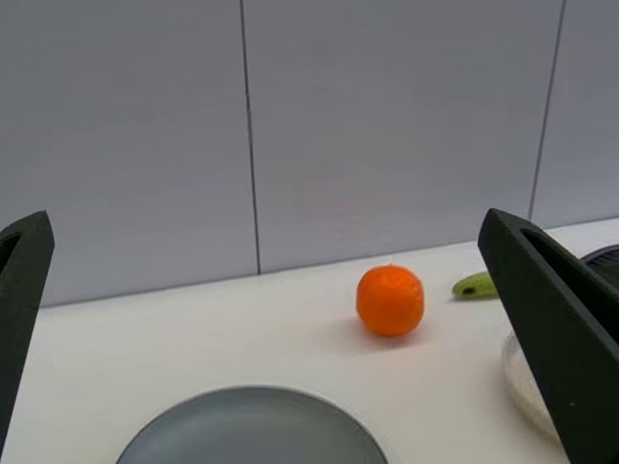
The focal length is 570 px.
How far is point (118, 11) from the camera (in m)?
0.611
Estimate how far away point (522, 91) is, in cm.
73.3
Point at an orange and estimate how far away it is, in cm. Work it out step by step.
Position in the image: (388, 289)
Edges: (390, 265), (390, 336)
Size in the image = 336 - 265 = 71 px
Physical size ~ 7.7 cm
Depth = focal length * physical size / size in the image = 570 * 7.7 / 71 = 61.8 cm
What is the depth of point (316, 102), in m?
0.694
